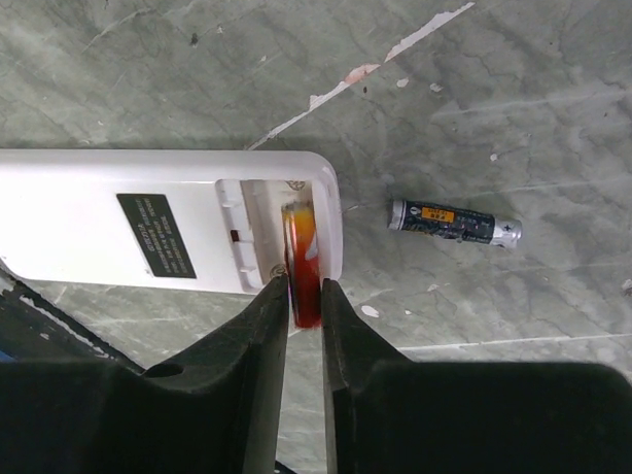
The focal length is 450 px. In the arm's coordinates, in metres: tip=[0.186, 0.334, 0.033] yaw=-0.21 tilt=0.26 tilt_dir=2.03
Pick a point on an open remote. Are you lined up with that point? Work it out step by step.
Open remote: at (112, 227)
Spot straight below the gripper: (315, 244)
Gap right in the picture ≈ -0.066 m
Gap up in the picture ≈ 0.016 m
Picture right, in the arm's axes = (cos(yaw), sin(yaw)) = (cos(-0.21), sin(-0.21)) = (0.978, -0.208)
Picture up, in the arm's axes = (-sin(yaw), cos(yaw)) = (0.208, 0.978)
Move = gap right × picture right + gap up × picture up = -0.066 × (0.978, -0.208) + 0.016 × (0.208, 0.978) = (-0.061, 0.029) m
Goal = tip + move = (0.186, 0.334) + (-0.061, 0.029) = (0.125, 0.363) m
Distance to move = √((-0.061)² + 0.029²) = 0.068 m
Lined up (within 0.02 m)? 0.068 ≥ 0.02, so no
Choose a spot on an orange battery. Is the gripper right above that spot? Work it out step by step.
Orange battery: at (302, 242)
Spot straight below the gripper: (315, 244)
Gap right in the picture ≈ 0.001 m
Gap up in the picture ≈ 0.022 m
Picture right, in the arm's axes = (cos(yaw), sin(yaw)) = (cos(-0.21), sin(-0.21)) = (0.978, -0.208)
Picture up, in the arm's axes = (-sin(yaw), cos(yaw)) = (0.208, 0.978)
Move = gap right × picture right + gap up × picture up = 0.001 × (0.978, -0.208) + 0.022 × (0.208, 0.978) = (0.006, 0.021) m
Goal = tip + move = (0.186, 0.334) + (0.006, 0.021) = (0.192, 0.355) m
Distance to move = √(0.006² + 0.021²) = 0.022 m
Lined up (within 0.02 m)? 0.022 ≥ 0.02, so no
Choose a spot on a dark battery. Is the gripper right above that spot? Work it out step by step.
Dark battery: at (456, 223)
Spot straight below the gripper: (315, 244)
Gap right in the picture ≈ 0.047 m
Gap up in the picture ≈ 0.021 m
Picture right, in the arm's axes = (cos(yaw), sin(yaw)) = (cos(-0.21), sin(-0.21)) = (0.978, -0.208)
Picture up, in the arm's axes = (-sin(yaw), cos(yaw)) = (0.208, 0.978)
Move = gap right × picture right + gap up × picture up = 0.047 × (0.978, -0.208) + 0.021 × (0.208, 0.978) = (0.050, 0.011) m
Goal = tip + move = (0.186, 0.334) + (0.050, 0.011) = (0.236, 0.345) m
Distance to move = √(0.050² + 0.011²) = 0.051 m
Lined up (within 0.02 m)? 0.051 ≥ 0.02, so no
